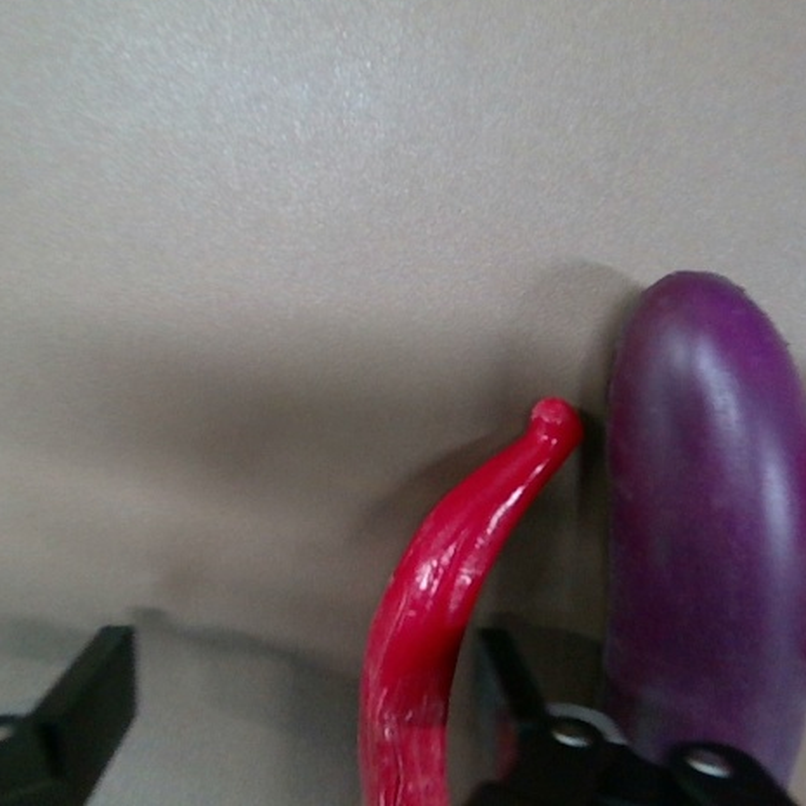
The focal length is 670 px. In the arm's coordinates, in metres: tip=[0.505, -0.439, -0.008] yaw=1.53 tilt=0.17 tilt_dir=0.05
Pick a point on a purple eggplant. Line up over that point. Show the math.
Purple eggplant: pixel (718, 533)
Spot straight below the gripper: (306, 651)
Error right in the image ≈ 0.078 m
Error up in the image ≈ 0.045 m
Image right, in the arm's axes = (cos(yaw), sin(yaw)) = (cos(1.53), sin(1.53)) = (0.041, 0.999)
Image up, in the arm's axes = (-sin(yaw), cos(yaw)) = (-0.999, 0.041)
Move = error right · image right + error up · image up = 0.078 · (0.041, 0.999) + 0.045 · (-0.999, 0.041) = (-0.042, 0.080) m
New position = tip + move = (0.505, -0.439) + (-0.042, 0.080) = (0.463, -0.359) m
Distance to move = √((-0.042)² + 0.080²) = 0.090 m
Lined up before the move (within 0.02 m)? 0.090 ≥ 0.02, so no
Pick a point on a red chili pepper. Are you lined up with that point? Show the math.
Red chili pepper: pixel (422, 616)
Spot straight below the gripper: (306, 651)
Error right in the image ≈ 0.025 m
Error up in the image ≈ 0.026 m
Image right, in the arm's axes = (cos(yaw), sin(yaw)) = (cos(1.53), sin(1.53)) = (0.041, 0.999)
Image up, in the arm's axes = (-sin(yaw), cos(yaw)) = (-0.999, 0.041)
Move = error right · image right + error up · image up = 0.025 · (0.041, 0.999) + 0.026 · (-0.999, 0.041) = (-0.025, 0.026) m
New position = tip + move = (0.505, -0.439) + (-0.025, 0.026) = (0.480, -0.413) m
Distance to move = √((-0.025)² + 0.026²) = 0.036 m
Lined up (within 0.02 m)? 0.036 ≥ 0.02, so no
